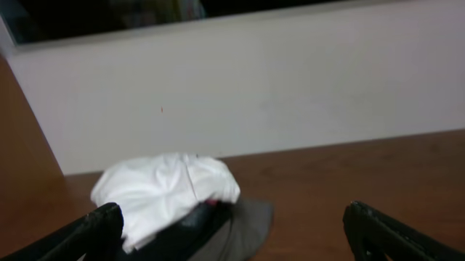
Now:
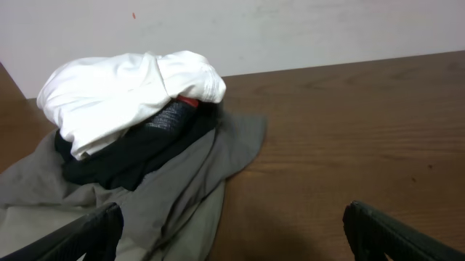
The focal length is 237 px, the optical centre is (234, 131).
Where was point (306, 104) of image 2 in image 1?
[307, 187]
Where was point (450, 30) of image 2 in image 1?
[427, 117]
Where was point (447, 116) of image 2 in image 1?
[430, 201]
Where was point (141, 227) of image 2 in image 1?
out of view
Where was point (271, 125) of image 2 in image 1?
[277, 207]
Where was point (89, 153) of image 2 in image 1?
[137, 248]
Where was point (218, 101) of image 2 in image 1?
[234, 201]
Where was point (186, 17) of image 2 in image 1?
[204, 111]
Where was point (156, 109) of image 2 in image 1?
[188, 211]
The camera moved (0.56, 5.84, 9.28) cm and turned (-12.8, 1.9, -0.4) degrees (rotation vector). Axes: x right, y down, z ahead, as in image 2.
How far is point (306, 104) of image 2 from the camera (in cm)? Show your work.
In image 1: (307, 187)
Lens distortion: small
With the camera's turn undone = (307, 187) rotated by (12.8, -1.9, 0.4) degrees = (296, 133)
Disparity in y = 133 - 104 = 29 px
Pixels from centre = 133 - 131 = 2 px
Depth = (focal length × move down - pixels from centre × move ahead) / disparity = (237 × 5.84 - 2 × 9.28) / 29 = (1384.08 - 18.56) / 29 = 1365.52 / 29 = 47.1 cm
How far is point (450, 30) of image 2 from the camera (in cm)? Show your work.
In image 1: (427, 117)
Lens distortion: small
With the camera's turn undone = (427, 117) rotated by (12.8, -1.9, 0.4) degrees = (422, 65)
Disparity in y = 65 - 30 = 35 px
Pixels from centre = 65 - 131 = -66 px
Depth = (focal length × move down - pixels from centre × move ahead) / disparity = (237 × 5.84 - (-66) × 9.28) / 35 = (1384.08 - (-612.48)) / 35 = 1996.56 / 35 = 57.0 cm
